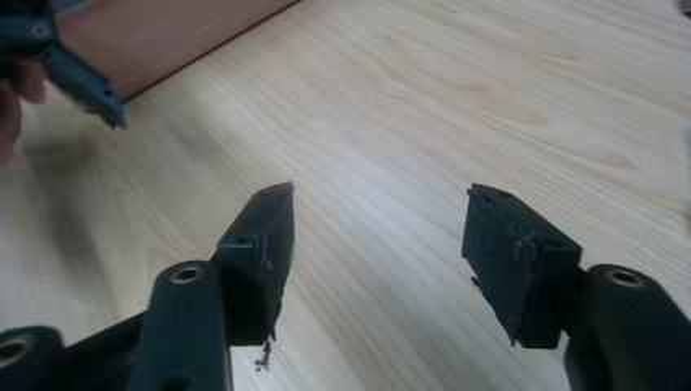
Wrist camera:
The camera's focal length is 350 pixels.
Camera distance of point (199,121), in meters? Maybe 0.255 meters.
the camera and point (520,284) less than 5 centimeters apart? no
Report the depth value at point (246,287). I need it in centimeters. Depth: 7.1 centimeters.
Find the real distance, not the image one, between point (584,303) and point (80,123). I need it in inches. Straight line: 13.1 inches.
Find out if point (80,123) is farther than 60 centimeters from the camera no
